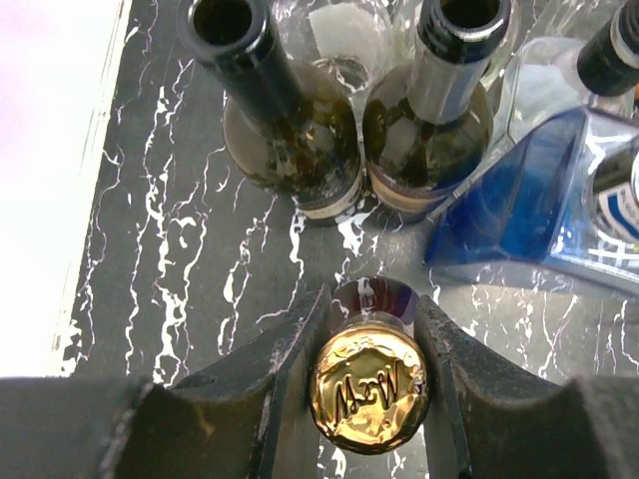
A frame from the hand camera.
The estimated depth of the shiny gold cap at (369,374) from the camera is 10.0cm.
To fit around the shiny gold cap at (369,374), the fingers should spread 2.7cm.
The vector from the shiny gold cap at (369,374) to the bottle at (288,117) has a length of 13.3cm.
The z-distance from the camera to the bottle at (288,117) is 19.3cm.
